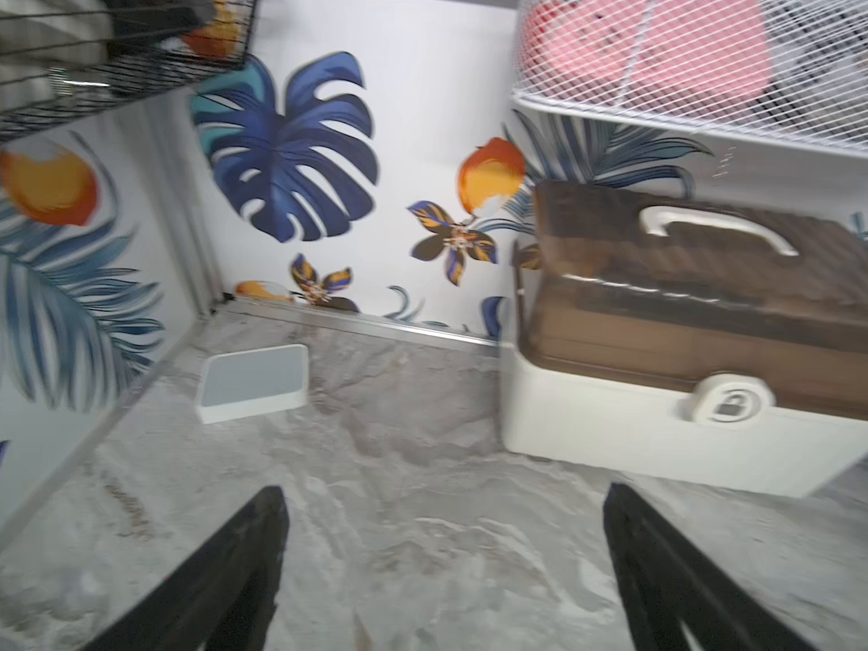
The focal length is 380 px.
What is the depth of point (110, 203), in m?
0.389
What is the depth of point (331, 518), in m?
0.328
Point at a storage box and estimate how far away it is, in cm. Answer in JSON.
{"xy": [723, 347], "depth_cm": 26.8}
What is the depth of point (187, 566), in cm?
6.9
